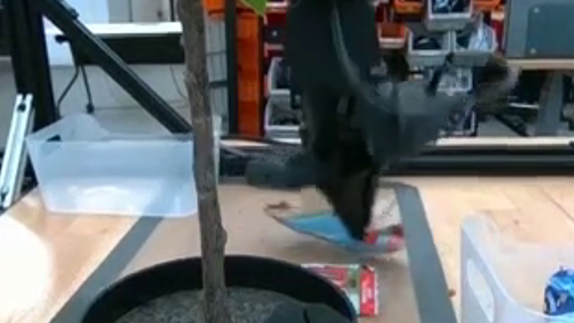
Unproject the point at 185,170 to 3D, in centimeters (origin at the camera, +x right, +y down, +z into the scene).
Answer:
(-10.5, 1.0, 61.3)

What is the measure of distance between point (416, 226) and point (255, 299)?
1.130ft

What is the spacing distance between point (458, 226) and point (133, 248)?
1.038ft

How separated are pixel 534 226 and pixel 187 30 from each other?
0.49 m

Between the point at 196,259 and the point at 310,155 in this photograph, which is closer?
the point at 196,259

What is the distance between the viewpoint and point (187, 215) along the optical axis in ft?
2.08

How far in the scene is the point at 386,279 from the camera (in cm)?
48.7

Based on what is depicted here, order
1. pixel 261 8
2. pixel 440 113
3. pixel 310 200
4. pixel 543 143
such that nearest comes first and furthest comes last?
pixel 261 8 < pixel 440 113 < pixel 310 200 < pixel 543 143

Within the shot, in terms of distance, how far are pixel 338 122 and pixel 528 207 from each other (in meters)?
0.31

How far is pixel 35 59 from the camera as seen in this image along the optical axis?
0.71 meters

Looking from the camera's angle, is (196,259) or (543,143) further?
(543,143)

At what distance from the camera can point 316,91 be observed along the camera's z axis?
0.44 meters

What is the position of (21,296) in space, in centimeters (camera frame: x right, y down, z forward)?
(-21.4, 10.8, 45.9)

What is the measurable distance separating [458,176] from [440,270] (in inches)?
10.87

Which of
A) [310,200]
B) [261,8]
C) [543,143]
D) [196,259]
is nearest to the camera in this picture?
[261,8]

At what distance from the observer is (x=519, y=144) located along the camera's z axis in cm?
82.3

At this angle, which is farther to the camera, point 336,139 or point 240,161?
point 240,161

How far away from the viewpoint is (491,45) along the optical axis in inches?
88.75

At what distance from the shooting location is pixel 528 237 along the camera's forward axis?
57.5cm

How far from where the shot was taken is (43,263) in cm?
52.1

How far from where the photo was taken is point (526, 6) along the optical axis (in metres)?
2.15

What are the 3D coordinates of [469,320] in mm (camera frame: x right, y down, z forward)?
(116, 102, 384)

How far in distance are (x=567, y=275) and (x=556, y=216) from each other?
0.780ft
